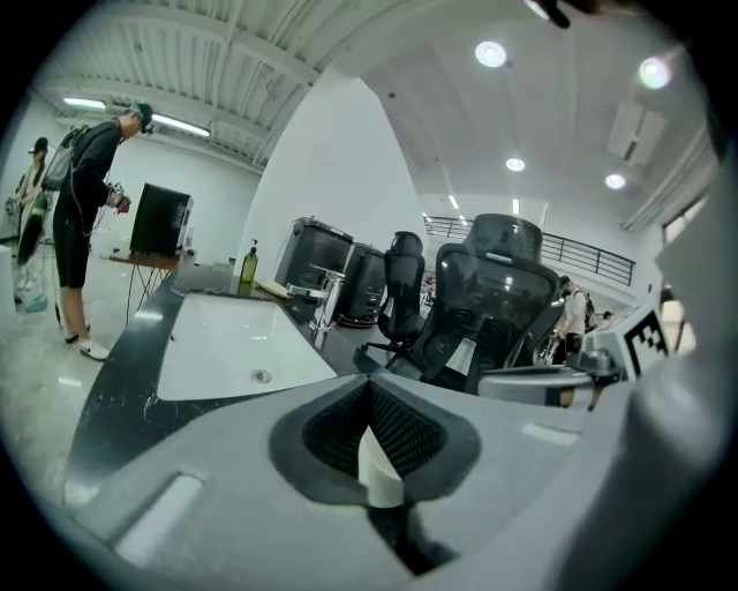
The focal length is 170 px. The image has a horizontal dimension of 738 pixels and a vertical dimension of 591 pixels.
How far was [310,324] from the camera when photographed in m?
0.508

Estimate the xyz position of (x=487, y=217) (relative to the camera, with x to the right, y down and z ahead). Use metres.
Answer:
(0.479, -0.311, 0.597)

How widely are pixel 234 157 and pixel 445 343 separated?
5237mm

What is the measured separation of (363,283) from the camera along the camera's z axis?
2.180 metres

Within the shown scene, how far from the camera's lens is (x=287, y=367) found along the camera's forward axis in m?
0.452

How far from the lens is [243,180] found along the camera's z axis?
10.674ft

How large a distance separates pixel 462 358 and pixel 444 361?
87 millimetres

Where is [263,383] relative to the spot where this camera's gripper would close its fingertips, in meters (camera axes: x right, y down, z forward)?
(-0.295, 0.191, 0.288)

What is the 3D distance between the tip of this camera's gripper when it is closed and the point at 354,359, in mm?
313

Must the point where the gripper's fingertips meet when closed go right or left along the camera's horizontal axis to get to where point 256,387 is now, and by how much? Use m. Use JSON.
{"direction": "left", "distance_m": 0.305}

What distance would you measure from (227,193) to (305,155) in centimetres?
372.2

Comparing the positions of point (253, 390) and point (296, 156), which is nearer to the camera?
point (253, 390)

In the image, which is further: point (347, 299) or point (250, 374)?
point (347, 299)

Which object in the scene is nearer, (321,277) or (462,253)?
(462,253)

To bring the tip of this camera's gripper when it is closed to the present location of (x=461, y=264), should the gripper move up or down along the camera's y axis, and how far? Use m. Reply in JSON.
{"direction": "up", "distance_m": 0.177}

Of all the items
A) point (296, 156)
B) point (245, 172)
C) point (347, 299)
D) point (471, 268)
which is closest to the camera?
point (471, 268)

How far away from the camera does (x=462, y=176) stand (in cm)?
464.0

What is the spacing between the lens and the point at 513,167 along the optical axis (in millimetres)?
3518

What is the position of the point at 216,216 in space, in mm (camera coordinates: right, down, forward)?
(-3581, -1811, 3089)

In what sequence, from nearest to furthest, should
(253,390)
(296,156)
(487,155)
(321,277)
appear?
(253,390) → (296,156) → (321,277) → (487,155)

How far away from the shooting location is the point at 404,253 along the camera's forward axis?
125.1cm

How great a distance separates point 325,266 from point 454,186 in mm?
6091

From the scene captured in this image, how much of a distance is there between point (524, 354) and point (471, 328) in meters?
1.153

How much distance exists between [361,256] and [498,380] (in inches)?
84.77

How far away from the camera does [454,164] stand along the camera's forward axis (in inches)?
171.45

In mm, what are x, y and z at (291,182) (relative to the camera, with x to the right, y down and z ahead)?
(-584, -828, 1107)

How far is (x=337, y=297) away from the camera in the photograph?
1.664ft
